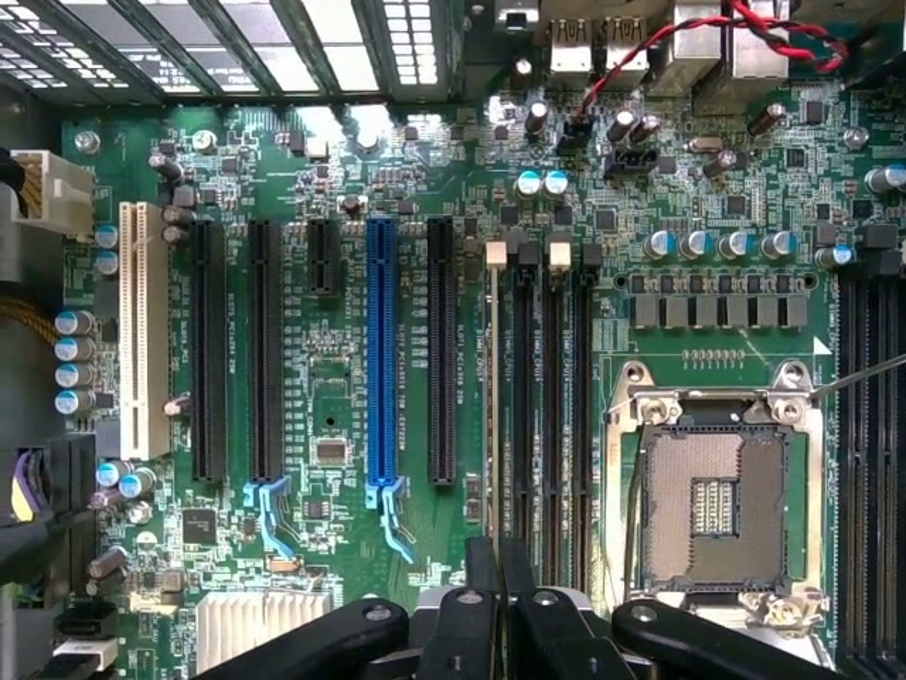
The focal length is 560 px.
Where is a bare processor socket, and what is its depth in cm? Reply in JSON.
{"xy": [711, 505], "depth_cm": 19.4}
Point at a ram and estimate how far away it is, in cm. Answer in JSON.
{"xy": [490, 410], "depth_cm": 19.4}
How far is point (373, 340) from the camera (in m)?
0.19
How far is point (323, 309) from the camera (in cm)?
19.7
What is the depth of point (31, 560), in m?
0.14
